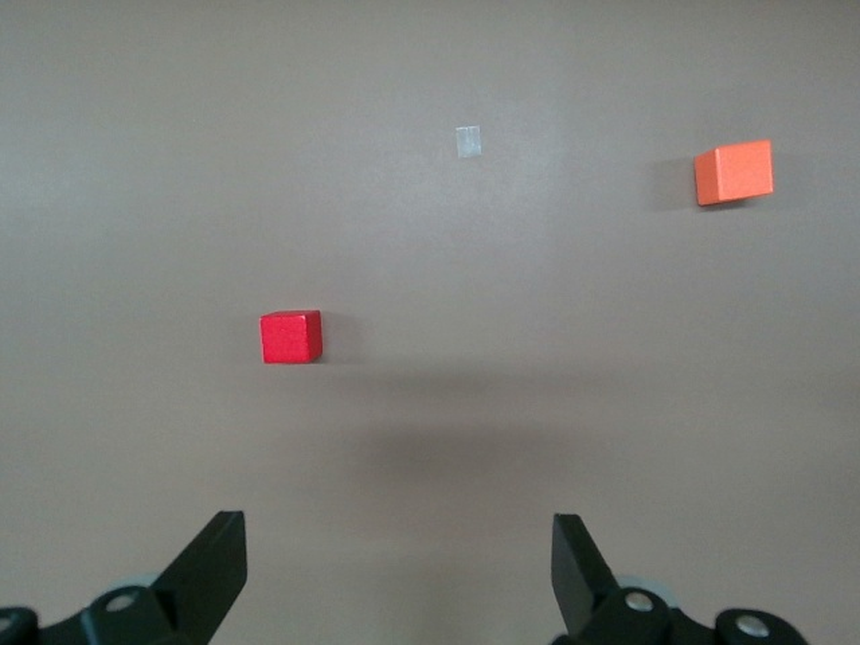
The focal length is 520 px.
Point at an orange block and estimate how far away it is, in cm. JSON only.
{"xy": [735, 171], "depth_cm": 48.2}
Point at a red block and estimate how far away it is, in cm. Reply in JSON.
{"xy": [290, 335], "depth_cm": 53.0}
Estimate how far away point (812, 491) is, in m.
0.56
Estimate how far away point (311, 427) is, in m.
0.59
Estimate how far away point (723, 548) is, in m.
0.58
